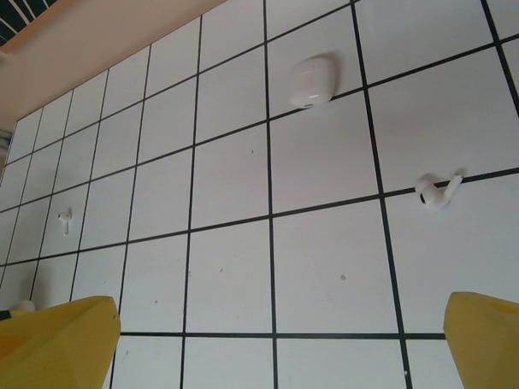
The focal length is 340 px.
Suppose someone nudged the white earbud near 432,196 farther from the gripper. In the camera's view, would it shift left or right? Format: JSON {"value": "right"}
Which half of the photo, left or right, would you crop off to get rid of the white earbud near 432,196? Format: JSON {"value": "right"}
